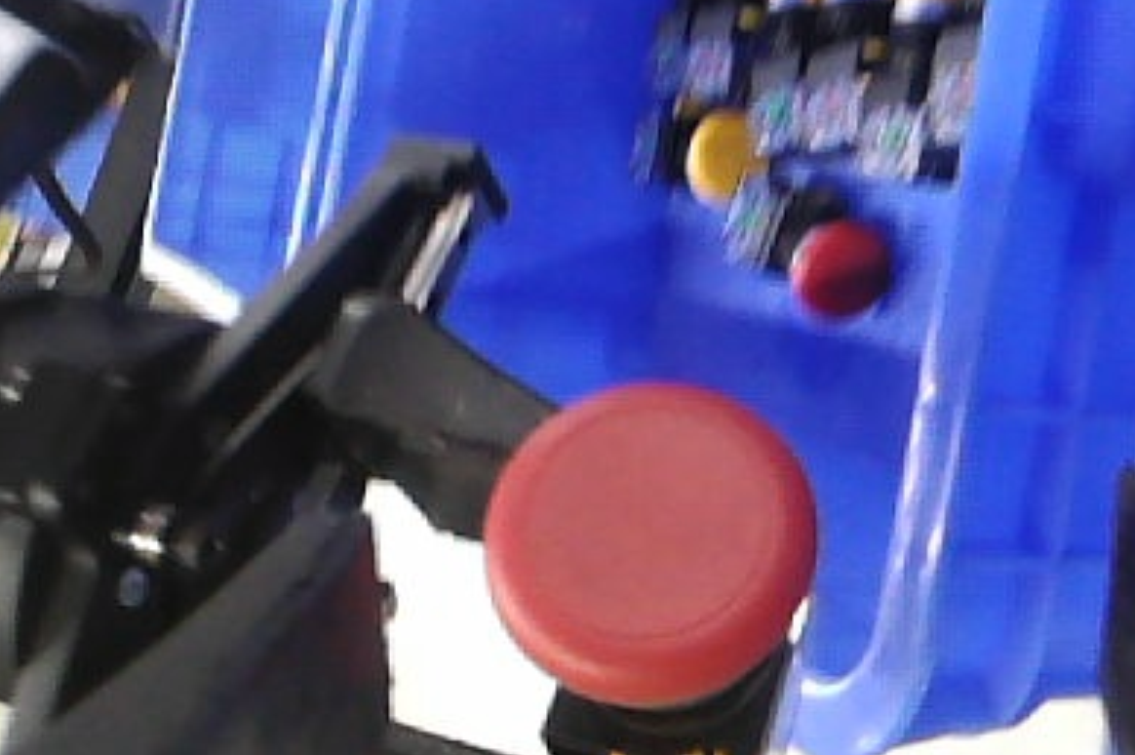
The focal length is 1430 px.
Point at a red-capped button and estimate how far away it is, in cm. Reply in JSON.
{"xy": [647, 536], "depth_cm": 17.2}
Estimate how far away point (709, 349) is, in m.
0.62
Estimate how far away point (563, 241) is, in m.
0.65
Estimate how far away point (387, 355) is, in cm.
22.6
